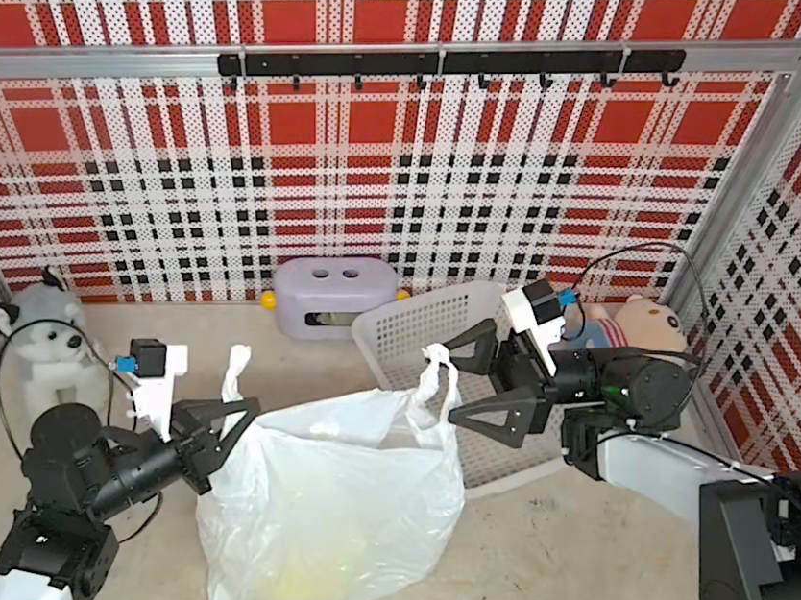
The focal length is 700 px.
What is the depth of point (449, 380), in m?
0.693
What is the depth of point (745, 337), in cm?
108.6
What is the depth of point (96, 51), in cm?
91.7
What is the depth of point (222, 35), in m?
0.903
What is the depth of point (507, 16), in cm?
89.2
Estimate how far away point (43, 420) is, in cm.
58.3
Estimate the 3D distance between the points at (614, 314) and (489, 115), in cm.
38.4
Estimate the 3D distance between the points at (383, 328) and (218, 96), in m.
0.415
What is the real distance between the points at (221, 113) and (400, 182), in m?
0.297
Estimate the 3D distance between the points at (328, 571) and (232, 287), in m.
0.602
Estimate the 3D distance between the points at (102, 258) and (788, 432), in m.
1.092
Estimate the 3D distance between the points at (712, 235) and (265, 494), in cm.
85.9
